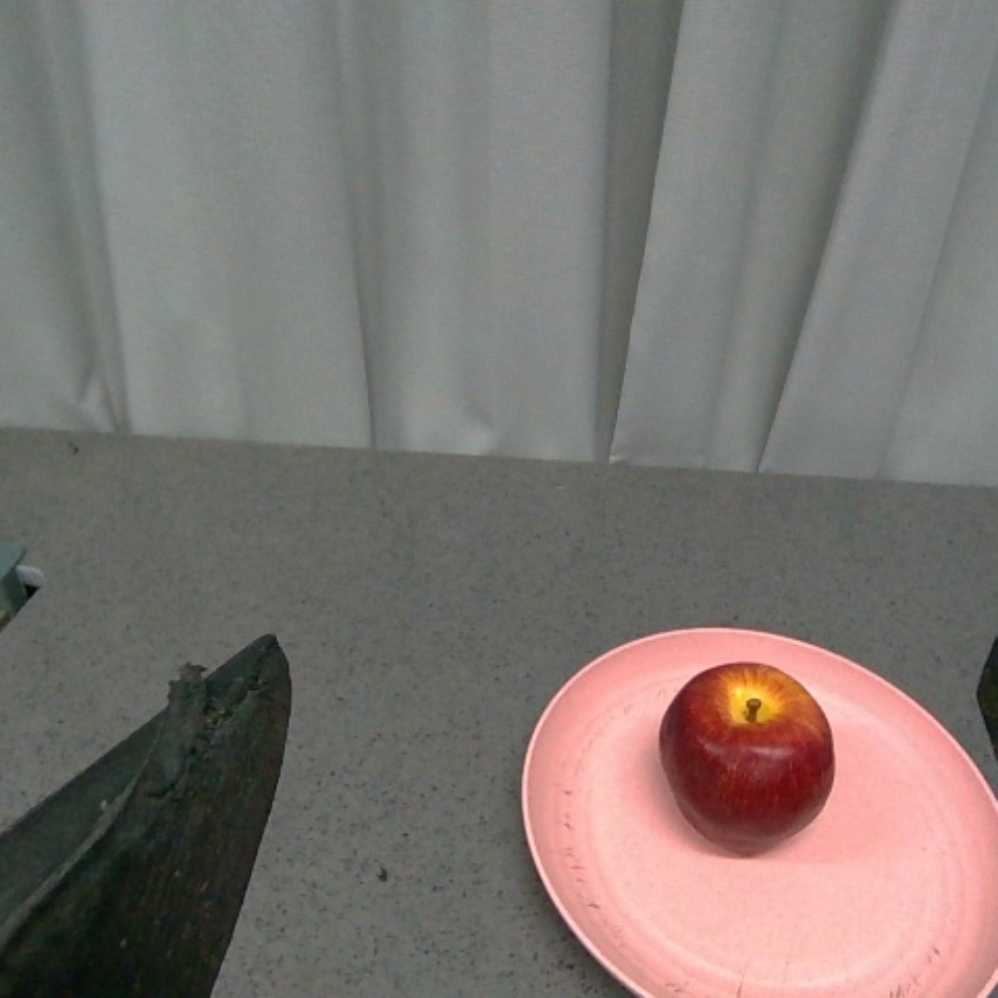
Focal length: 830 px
Query: If I want the fingers aimed exactly at the apple, how do I shift them without going forward? Report lengths in centimetres.
Result: Right 7.4 cm, then down 19.6 cm
Query: Looking at this frame, how far are the fingertips from the plate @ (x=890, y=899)? Report lengths in centimetres.
Result: 34.4 cm
Query: Along the gripper's pointing direction, would the apple lie beyond a 10 cm advance?
Result: Yes
